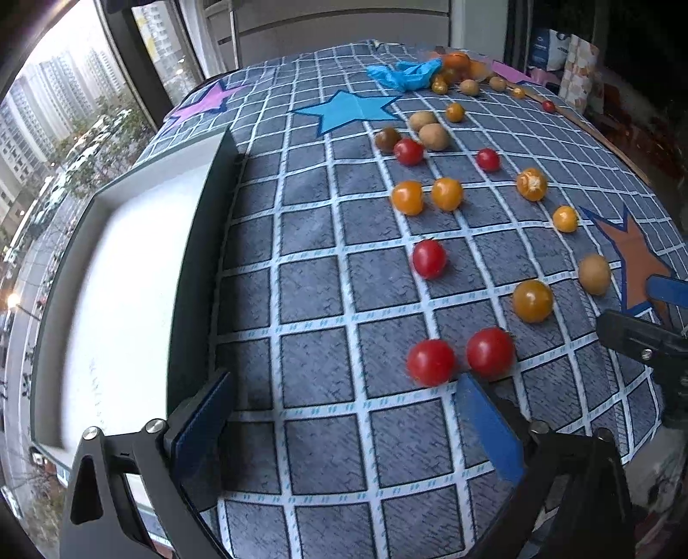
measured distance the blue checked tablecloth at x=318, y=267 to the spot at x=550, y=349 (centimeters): 14
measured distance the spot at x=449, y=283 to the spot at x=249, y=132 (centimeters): 26
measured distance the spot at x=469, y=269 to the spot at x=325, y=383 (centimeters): 10
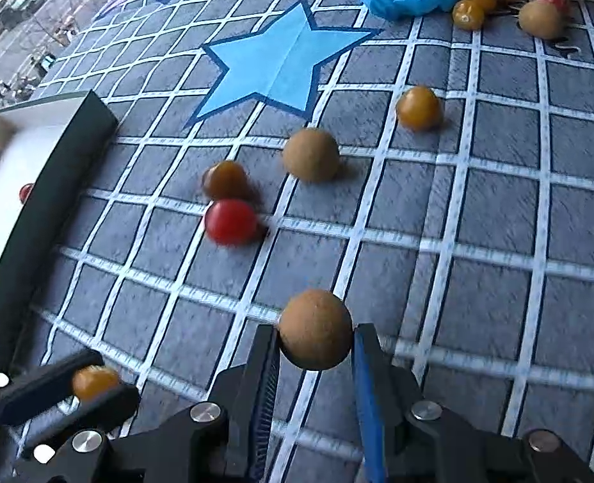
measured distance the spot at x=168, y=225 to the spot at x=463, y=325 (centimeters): 15
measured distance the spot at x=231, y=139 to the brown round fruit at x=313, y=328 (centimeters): 14
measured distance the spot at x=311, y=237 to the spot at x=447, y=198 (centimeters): 6
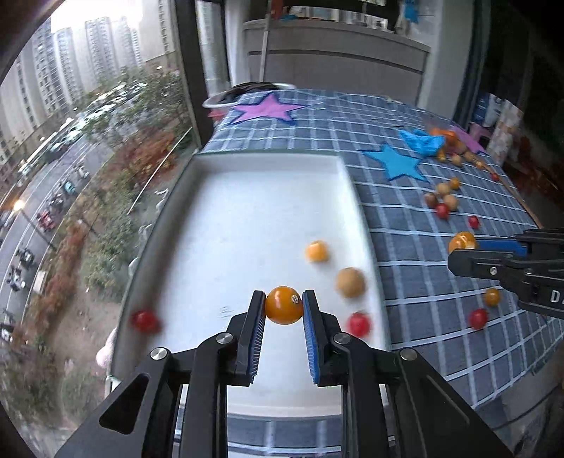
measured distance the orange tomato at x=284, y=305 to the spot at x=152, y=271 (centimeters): 15
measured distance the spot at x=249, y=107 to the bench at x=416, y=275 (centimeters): 52
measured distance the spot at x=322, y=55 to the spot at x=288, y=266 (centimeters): 137
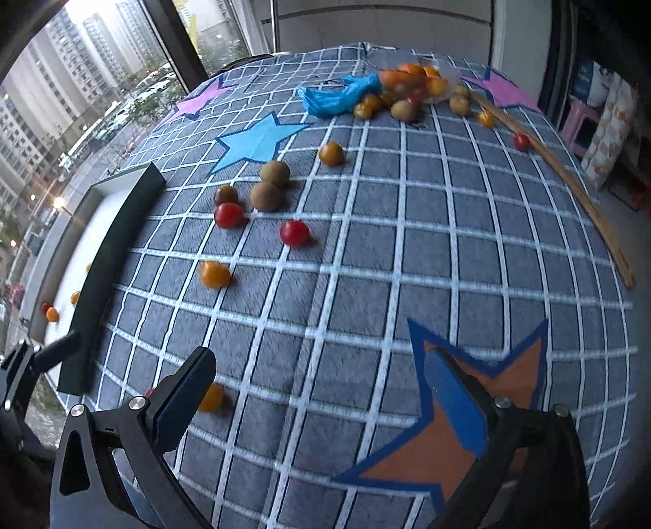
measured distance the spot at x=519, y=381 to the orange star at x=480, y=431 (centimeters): 9
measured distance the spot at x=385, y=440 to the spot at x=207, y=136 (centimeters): 40
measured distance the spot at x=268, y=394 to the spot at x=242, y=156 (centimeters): 24
